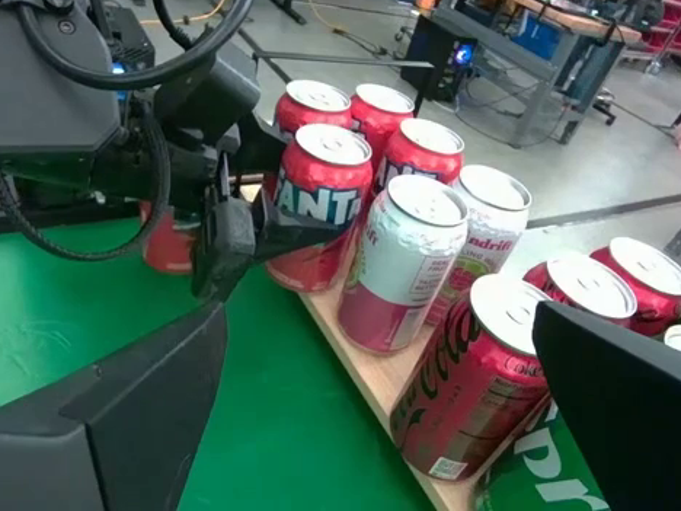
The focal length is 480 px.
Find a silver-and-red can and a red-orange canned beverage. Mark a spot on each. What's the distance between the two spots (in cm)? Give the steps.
Silver-and-red can: at (473, 392), depth: about 23.4 cm
Red-orange canned beverage: at (571, 277), depth: about 27.3 cm
Difference across the image: about 8.6 cm
Depth difference = 27.3 - 23.4 = 3.9 cm
Straight-line distance = sqrt(difference across the image^2 + depth difference^2) = sqrt(8.6^2 + 3.9^2) = 9.4 cm
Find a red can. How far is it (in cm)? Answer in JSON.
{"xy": [658, 280], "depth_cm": 29.8}
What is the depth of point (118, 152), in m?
0.26
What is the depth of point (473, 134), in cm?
309.5
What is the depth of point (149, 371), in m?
0.07
